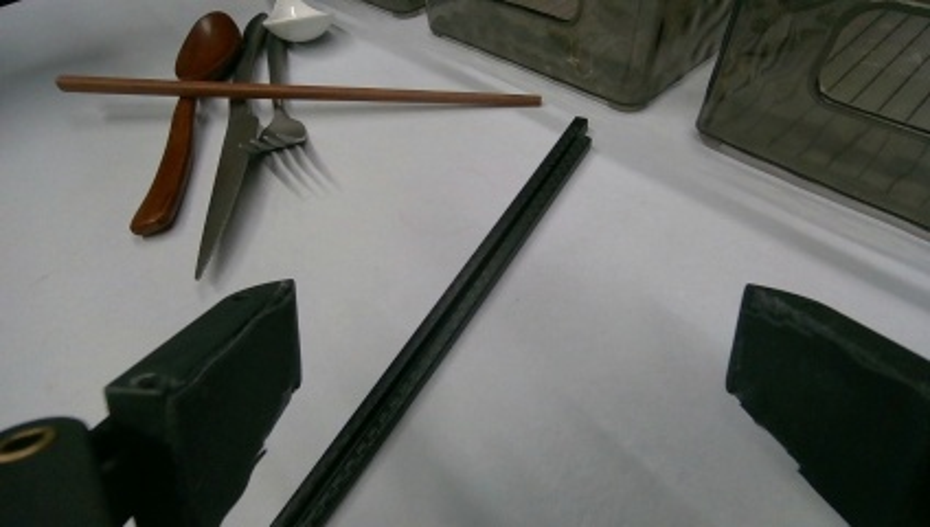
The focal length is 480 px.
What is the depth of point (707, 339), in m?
0.140
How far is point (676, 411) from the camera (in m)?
0.127
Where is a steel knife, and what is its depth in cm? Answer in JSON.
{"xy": [244, 121], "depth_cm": 23.5}
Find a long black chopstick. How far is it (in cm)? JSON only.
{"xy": [343, 462], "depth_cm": 12.6}
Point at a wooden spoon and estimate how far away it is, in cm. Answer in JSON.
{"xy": [211, 47], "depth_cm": 27.4}
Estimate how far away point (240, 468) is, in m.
0.067
